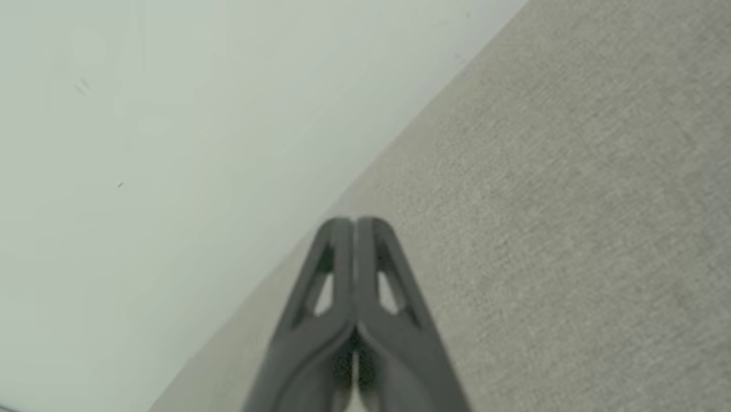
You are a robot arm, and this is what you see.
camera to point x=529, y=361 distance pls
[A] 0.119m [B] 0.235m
[B]
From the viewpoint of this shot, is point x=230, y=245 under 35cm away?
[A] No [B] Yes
[A]
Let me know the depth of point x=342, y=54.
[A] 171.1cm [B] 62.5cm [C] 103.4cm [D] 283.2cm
[B]
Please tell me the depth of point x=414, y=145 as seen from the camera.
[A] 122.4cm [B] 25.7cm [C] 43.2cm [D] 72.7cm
[C]
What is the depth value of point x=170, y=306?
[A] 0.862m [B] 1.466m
[A]
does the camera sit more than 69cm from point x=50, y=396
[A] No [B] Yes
[B]
